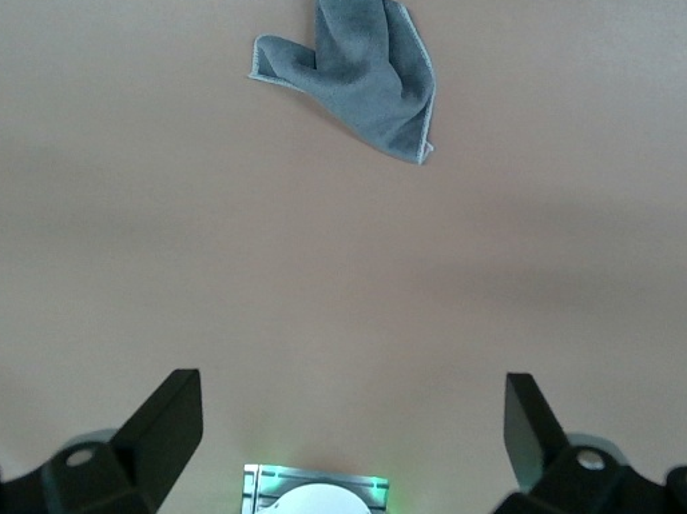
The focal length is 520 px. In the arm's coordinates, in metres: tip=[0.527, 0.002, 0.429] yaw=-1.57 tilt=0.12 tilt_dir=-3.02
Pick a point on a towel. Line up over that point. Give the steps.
Towel: pixel (369, 74)
Where the gripper would land: (372, 157)
Gap right in the picture ≈ 0.000 m
Gap up in the picture ≈ 0.092 m
Picture right, in the arm's axes = (cos(yaw), sin(yaw)) = (cos(-1.57), sin(-1.57)) = (0.001, -1.000)
Picture up, in the arm's axes = (-sin(yaw), cos(yaw)) = (1.000, 0.001)
Move = gap right · picture right + gap up · picture up = 0.000 · (0.001, -1.000) + 0.092 · (1.000, 0.001) = (0.092, 0.000) m
New position = tip + move = (0.527, 0.002) + (0.092, 0.000) = (0.619, 0.002) m
Distance to move = √(0.092² + 0.000²) = 0.092 m
Already lined up (within 0.02 m)? 0.092 ≥ 0.02, so no
